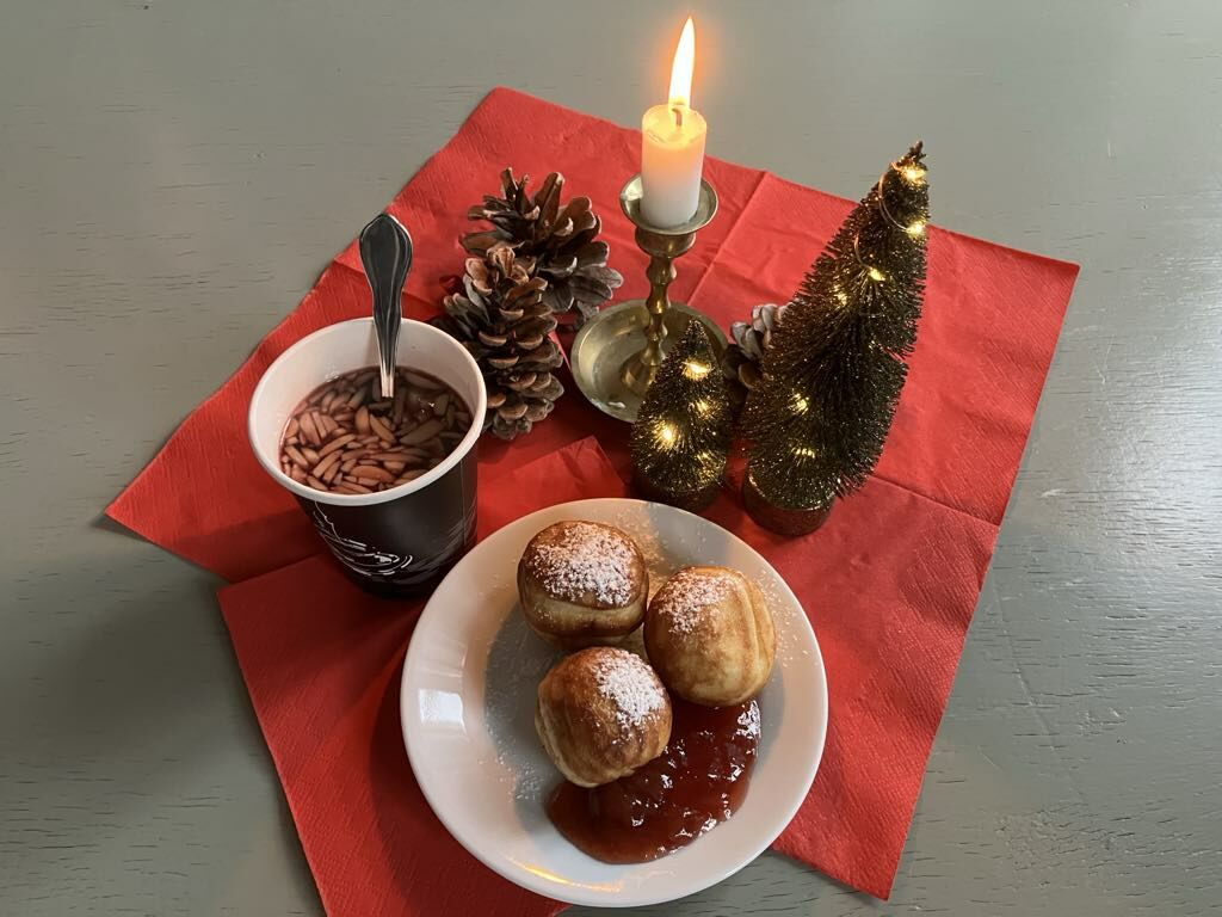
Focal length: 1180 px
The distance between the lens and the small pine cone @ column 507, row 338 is 504 mm.
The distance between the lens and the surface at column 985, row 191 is 637 mm.
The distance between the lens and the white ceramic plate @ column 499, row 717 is 434 mm.
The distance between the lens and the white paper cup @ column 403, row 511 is 420 mm.
